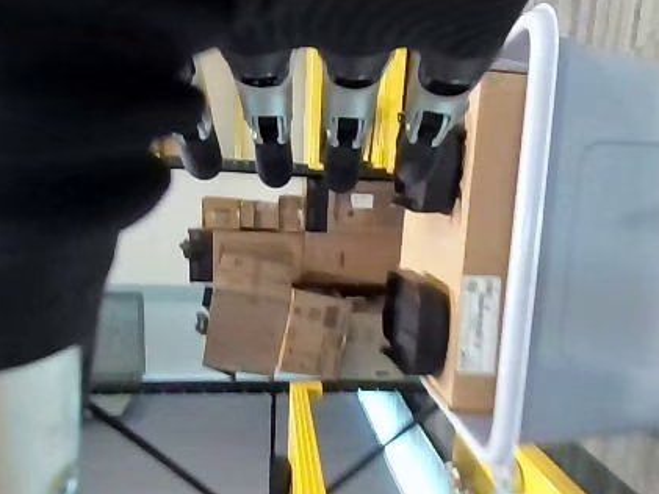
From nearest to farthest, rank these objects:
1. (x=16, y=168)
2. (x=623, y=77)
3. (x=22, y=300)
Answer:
(x=16, y=168) → (x=22, y=300) → (x=623, y=77)

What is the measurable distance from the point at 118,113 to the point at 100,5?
0.057 ft

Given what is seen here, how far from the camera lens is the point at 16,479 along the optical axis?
0.114 m

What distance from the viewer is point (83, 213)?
7.1 centimetres

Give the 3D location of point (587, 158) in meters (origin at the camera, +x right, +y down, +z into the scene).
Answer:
(0.283, -0.097, 0.562)

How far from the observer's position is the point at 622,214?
0.580 metres

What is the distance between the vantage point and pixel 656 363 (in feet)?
1.984

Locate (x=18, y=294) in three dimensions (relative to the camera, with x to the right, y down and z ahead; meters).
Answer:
(-0.062, 0.009, 0.093)

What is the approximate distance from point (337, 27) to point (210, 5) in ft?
0.200

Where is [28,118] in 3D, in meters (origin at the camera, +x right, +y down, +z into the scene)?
(-0.039, -0.017, 0.061)

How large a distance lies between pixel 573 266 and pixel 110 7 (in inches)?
23.29

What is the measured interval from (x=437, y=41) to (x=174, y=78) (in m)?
0.055

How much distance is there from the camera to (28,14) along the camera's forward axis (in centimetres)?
6.0

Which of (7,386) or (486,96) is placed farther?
(486,96)

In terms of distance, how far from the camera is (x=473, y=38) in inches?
3.94

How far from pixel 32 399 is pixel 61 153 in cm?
7.5

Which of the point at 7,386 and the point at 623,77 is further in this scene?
the point at 623,77

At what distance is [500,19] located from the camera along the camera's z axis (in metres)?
0.095

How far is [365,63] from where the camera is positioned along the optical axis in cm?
15.9

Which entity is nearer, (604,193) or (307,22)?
(307,22)

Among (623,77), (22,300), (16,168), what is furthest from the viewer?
(623,77)

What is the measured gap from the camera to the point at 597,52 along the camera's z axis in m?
0.555
